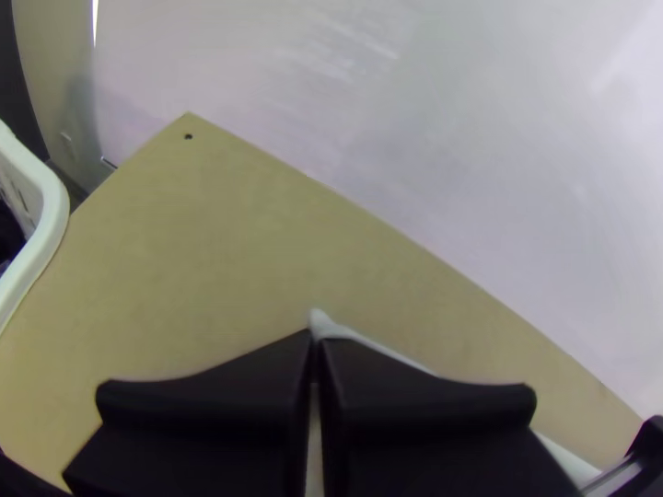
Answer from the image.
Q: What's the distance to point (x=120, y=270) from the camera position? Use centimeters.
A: Point (x=120, y=270) sits about 16.5 cm away.
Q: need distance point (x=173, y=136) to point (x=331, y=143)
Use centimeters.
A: roughly 19.1 cm
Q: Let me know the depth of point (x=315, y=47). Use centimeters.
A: Roughly 28.2 cm from the viewpoint.
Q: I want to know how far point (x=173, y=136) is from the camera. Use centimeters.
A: 22.9 cm from the camera.
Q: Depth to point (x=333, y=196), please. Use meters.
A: Estimated at 0.256 m.
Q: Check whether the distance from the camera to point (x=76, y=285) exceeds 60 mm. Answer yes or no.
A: Yes.
